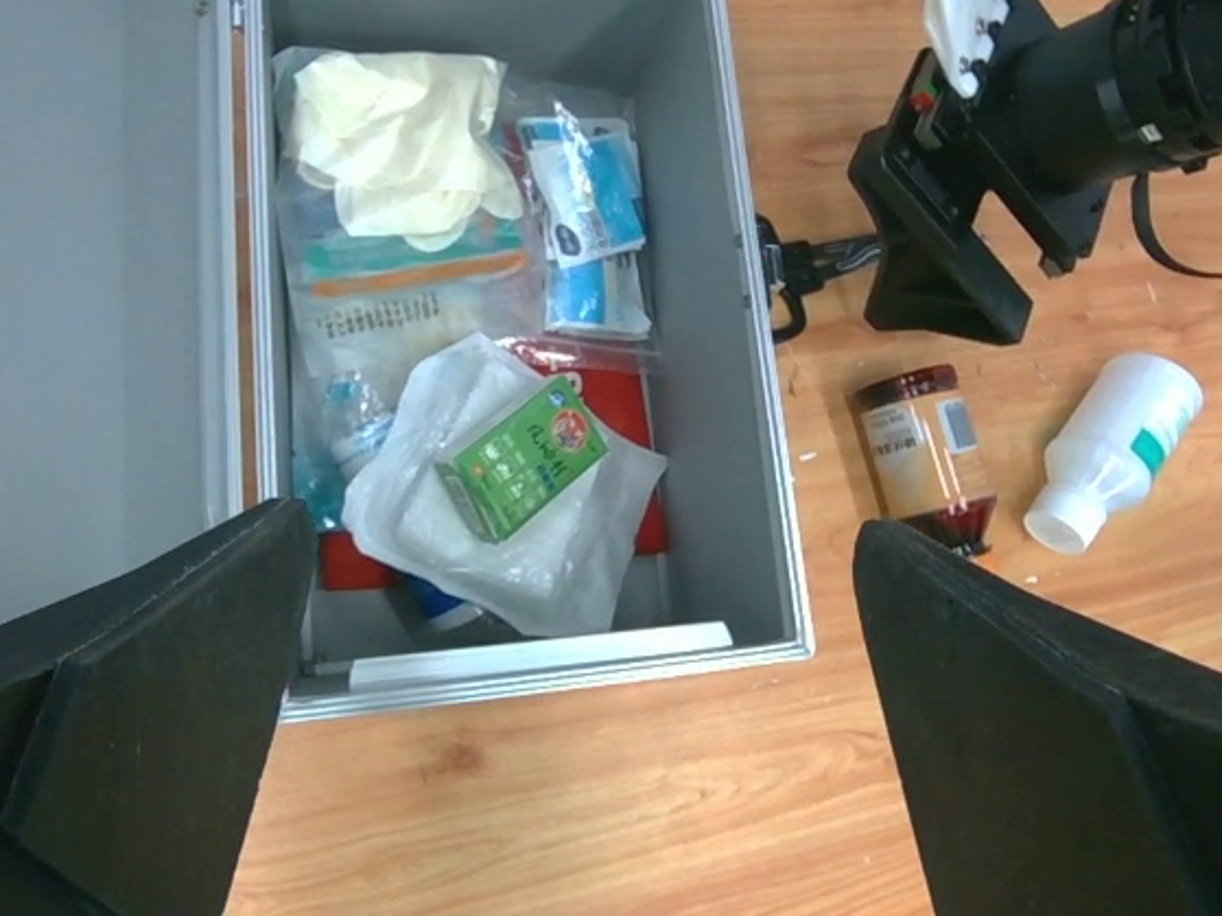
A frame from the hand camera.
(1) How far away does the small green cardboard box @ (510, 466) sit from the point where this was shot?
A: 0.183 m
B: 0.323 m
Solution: B
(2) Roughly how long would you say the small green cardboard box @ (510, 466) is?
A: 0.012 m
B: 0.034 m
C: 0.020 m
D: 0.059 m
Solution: D
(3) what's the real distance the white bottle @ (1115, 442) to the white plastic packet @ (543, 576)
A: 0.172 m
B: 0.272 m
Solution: B
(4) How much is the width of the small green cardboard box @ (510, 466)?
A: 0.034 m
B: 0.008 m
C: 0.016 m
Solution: A
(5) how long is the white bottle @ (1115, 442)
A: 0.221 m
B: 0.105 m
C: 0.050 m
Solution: B
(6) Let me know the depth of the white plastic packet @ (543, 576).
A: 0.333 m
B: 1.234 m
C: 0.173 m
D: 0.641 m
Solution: A
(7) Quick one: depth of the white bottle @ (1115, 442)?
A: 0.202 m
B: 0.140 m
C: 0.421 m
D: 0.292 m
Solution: C
